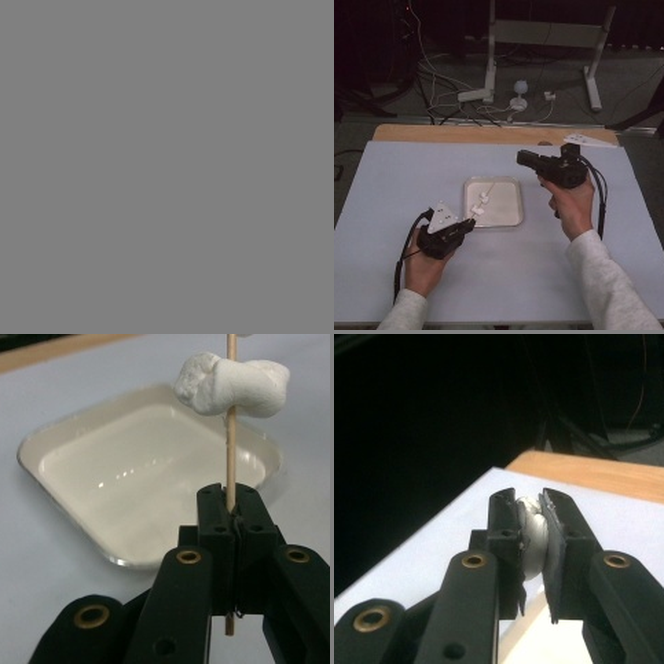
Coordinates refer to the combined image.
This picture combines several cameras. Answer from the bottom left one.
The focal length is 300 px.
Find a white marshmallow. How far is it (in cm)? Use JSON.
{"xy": [231, 385], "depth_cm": 10.1}
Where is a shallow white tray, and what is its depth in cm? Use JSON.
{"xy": [68, 447], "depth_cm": 23.8}
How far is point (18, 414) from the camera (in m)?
0.267
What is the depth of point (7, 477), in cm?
21.6
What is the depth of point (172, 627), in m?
0.052
